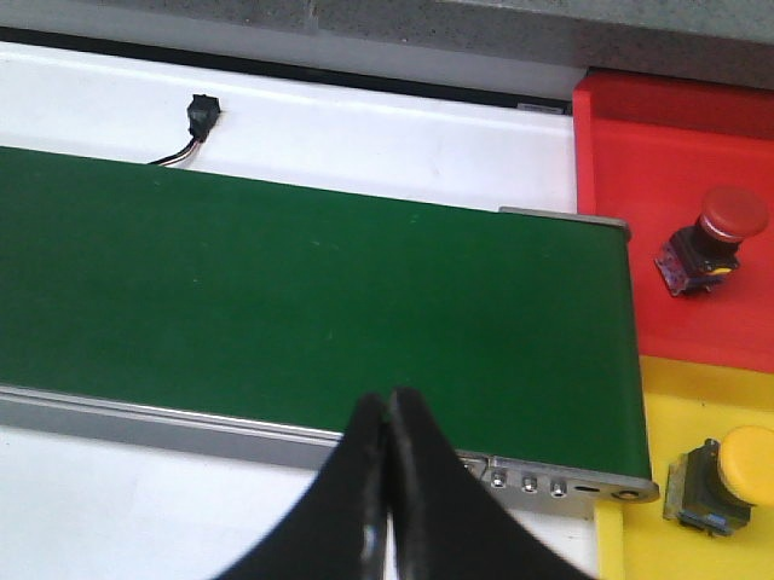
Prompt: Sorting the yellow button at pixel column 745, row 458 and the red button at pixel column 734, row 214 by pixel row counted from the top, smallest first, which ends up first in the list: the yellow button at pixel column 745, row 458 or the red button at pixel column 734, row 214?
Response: the red button

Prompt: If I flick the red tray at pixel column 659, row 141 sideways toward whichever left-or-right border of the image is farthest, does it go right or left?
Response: left

